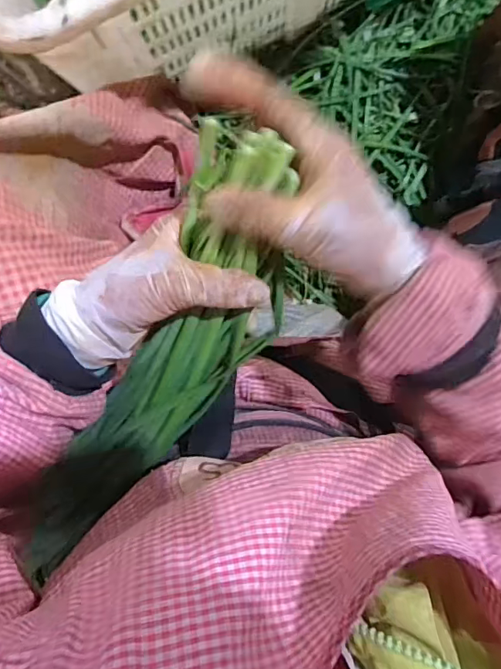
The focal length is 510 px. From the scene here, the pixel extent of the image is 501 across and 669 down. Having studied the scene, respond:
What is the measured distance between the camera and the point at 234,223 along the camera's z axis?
0.837 ft

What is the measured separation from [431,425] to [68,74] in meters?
0.517

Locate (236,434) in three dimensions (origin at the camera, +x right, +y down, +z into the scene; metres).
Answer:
(-0.011, 0.075, 0.376)

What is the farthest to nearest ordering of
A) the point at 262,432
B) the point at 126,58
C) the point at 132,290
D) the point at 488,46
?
1. the point at 488,46
2. the point at 126,58
3. the point at 262,432
4. the point at 132,290

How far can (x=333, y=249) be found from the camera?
0.262 m

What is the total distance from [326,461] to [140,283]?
14.1 centimetres

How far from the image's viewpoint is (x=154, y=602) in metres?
0.196

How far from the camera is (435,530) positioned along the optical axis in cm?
21.6

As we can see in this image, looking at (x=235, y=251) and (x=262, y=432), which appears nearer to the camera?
(x=235, y=251)

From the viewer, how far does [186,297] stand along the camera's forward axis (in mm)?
280

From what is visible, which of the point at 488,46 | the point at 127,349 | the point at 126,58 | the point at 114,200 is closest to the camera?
the point at 127,349

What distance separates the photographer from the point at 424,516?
232 millimetres

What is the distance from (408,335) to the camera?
0.915 ft

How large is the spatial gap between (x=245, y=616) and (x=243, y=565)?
0.79 inches

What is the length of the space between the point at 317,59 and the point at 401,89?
12.0 cm

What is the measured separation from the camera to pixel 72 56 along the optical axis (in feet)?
1.695

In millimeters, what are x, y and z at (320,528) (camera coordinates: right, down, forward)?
(36, 100, 259)

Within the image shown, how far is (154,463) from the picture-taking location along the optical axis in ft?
1.214

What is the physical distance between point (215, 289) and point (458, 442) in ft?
0.591

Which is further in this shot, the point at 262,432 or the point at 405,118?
the point at 405,118

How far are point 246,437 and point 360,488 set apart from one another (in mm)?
107

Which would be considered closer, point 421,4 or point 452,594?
point 452,594

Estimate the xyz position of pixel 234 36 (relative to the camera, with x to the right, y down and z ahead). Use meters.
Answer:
(-0.020, -0.361, 0.618)
